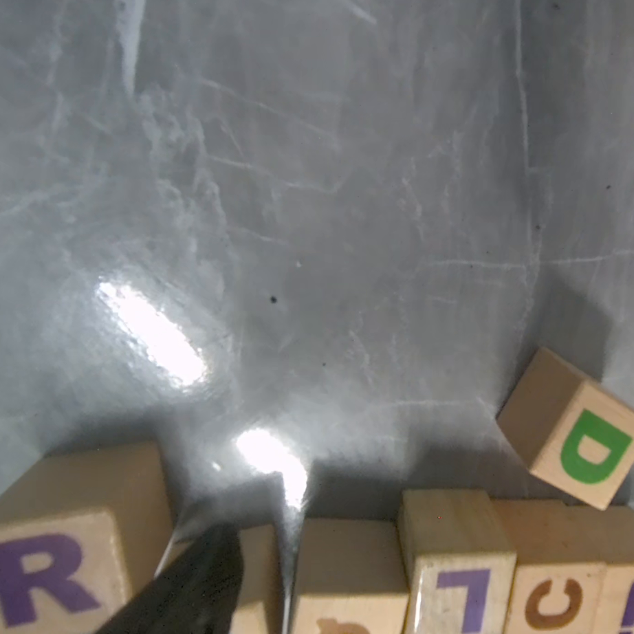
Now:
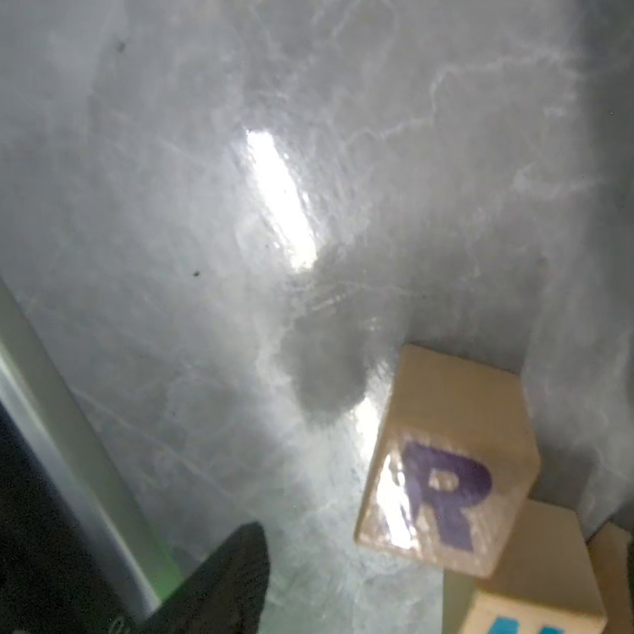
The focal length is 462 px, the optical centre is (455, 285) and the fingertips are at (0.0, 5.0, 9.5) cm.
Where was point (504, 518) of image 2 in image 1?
[110, 566]
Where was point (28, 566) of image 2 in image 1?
out of view
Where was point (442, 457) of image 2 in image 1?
[23, 545]
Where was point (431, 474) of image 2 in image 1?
[22, 563]
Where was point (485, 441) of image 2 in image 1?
[58, 513]
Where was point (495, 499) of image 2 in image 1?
[91, 555]
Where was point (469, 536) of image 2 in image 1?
[89, 595]
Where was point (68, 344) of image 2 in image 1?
out of view
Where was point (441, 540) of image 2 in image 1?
[67, 611]
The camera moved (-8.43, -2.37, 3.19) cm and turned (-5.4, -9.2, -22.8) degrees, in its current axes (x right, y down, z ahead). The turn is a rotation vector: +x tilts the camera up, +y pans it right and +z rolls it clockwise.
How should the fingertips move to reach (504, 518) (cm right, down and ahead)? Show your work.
Match in image 1: (110, 566)
Lens distortion: small
With the camera's turn undone = (110, 566) rotated by (5.4, 9.2, 22.8) degrees = (162, 367)
Shift in x = 162 - 504 = -342 px
Pixels from centre = 162 - 455 = -293 px
Depth = (focal length * move right - pixels from centre * move ahead) / shift = (462 * (-8.43) - (-293) * 3.19) / (-342) = (-3894.66 - (-934.67)) / (-342) = -2959.99 / (-342) = 8.7 cm
Right of the camera ≈ 0.9 cm
Down from the camera ≈ 4.1 cm
Offset = (right, down, depth) - fingertips = (0.9, 4.1, 8.7) - (0.0, 5.0, 9.5) = (0.9, -0.9, -0.8) cm
Would closing now pinch that exact spot? maybe
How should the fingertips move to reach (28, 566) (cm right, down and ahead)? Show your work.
Match in image 1: out of view, so can't triangulate
Depth ≈ 11.5 cm
Right of the camera ≈ -10.7 cm
Down from the camera ≈ 6.6 cm
Offset = (right, down, depth) - fingertips = (-10.7, 6.6, 11.5) - (0.0, 5.0, 9.5) = (-10.7, 1.6, 2.0) cm
Would closing now pinch that exact spot? no
